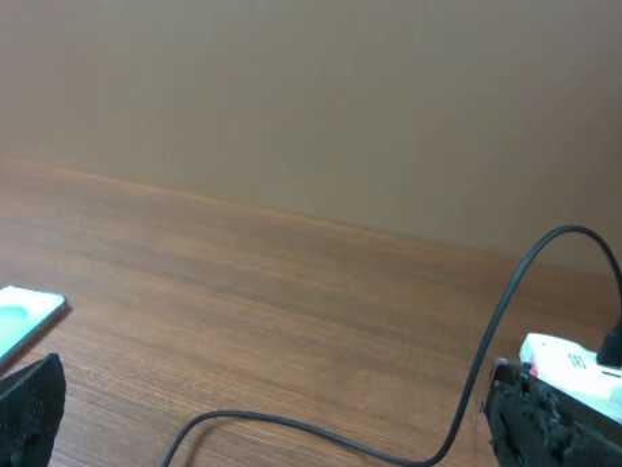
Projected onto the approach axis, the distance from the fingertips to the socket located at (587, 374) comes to 16.3cm.
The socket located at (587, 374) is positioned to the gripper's right.
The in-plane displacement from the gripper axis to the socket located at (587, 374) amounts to 21.6cm to the right and 15.2cm down.
